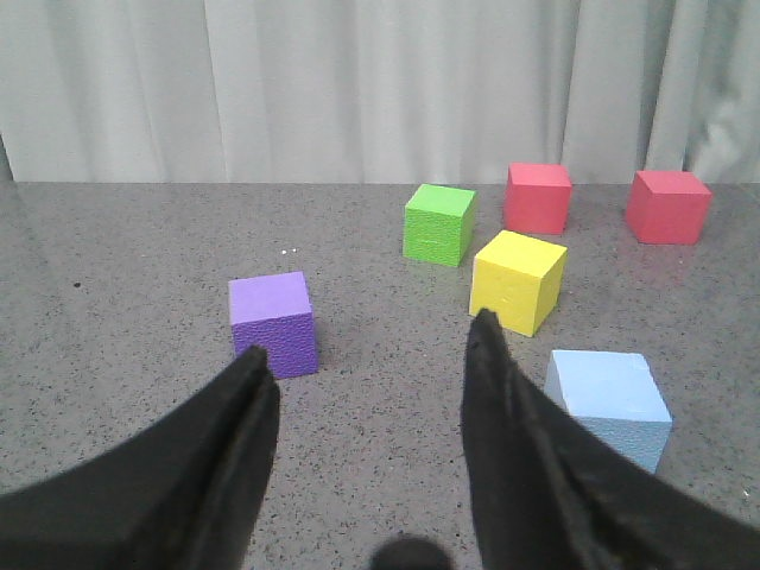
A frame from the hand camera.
The yellow cube at pixel x=518, y=270 is the target; the vertical direction the resting block at pixel x=608, y=391 needs to travel in the image is up.
Since the green cube at pixel x=439, y=220 won't move, the pink cube at pixel x=669, y=202 must go to the left in the image to meet it.
In terms of distance from the viewer, the resting block at pixel x=608, y=391 is, compared with the pink cube at pixel x=669, y=202, closer.
